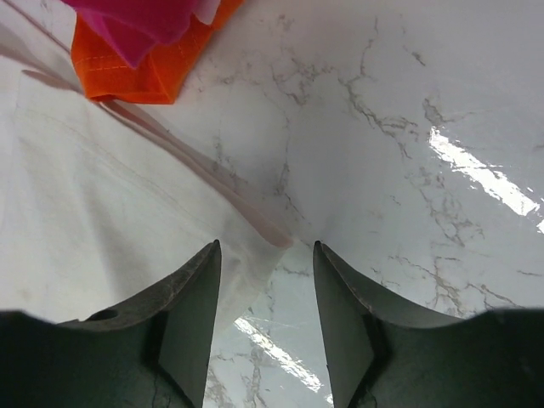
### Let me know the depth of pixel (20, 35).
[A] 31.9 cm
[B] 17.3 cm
[B]

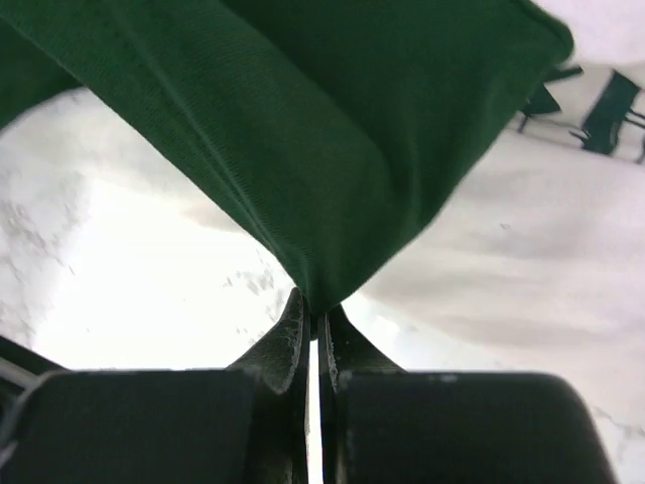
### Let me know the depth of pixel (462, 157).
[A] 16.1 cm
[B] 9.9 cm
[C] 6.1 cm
[A]

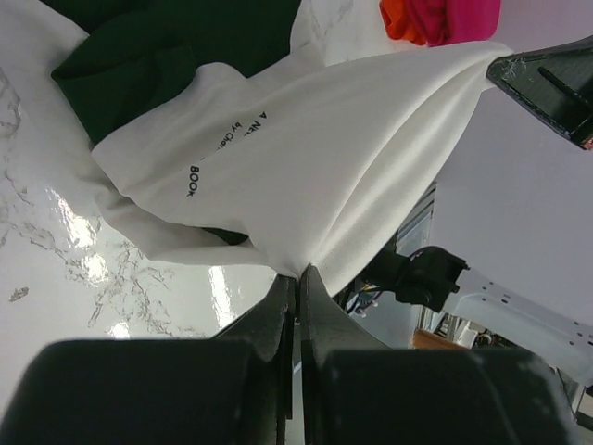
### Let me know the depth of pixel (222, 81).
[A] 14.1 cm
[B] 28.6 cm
[B]

